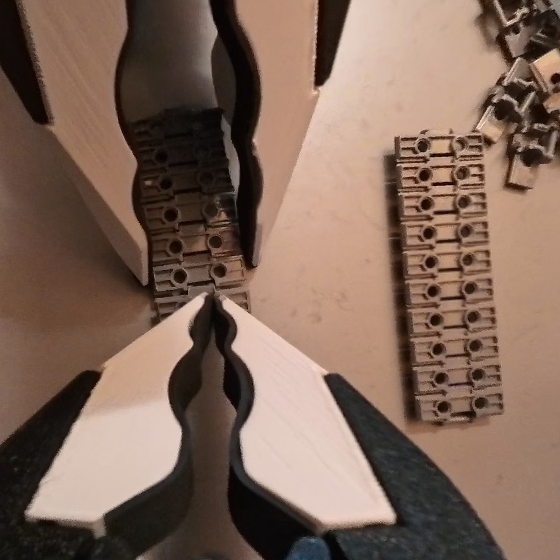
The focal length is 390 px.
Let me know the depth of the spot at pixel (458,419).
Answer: 173 mm
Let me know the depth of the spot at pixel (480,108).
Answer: 201 mm
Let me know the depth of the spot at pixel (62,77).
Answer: 98 mm
